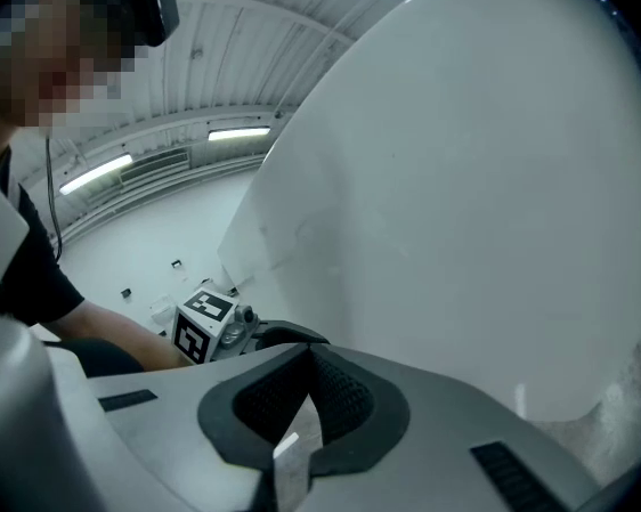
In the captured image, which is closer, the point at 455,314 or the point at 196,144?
the point at 455,314

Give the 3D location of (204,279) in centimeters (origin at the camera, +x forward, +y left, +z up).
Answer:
(303.0, 232.1, -47.7)

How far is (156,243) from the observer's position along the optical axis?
256.0 centimetres

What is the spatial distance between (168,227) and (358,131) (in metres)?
4.021

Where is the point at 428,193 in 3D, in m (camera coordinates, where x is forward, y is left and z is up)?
(0.173, -0.122, 0.071)

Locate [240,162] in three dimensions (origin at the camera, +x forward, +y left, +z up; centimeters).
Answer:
(334.3, 175.5, 209.3)

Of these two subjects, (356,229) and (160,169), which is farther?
(160,169)

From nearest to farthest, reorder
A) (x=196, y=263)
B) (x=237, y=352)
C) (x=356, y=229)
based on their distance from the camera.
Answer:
(x=237, y=352) → (x=356, y=229) → (x=196, y=263)

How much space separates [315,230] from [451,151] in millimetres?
233

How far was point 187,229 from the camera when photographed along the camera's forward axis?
116.70 inches

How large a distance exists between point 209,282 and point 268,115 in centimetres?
342.1

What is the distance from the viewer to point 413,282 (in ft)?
0.729

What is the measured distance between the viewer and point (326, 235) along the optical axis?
0.298 meters

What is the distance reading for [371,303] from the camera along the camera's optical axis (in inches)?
11.32

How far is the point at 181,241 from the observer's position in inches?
112.99

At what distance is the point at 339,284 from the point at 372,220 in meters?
0.140

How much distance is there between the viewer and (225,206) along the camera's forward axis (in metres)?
3.486

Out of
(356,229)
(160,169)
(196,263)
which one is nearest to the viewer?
(356,229)

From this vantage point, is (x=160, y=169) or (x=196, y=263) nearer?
(x=160, y=169)

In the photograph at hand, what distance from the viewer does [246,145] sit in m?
3.418

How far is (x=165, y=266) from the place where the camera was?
2.623 meters

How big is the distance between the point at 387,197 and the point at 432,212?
0.192 ft

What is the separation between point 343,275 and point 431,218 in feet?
0.561
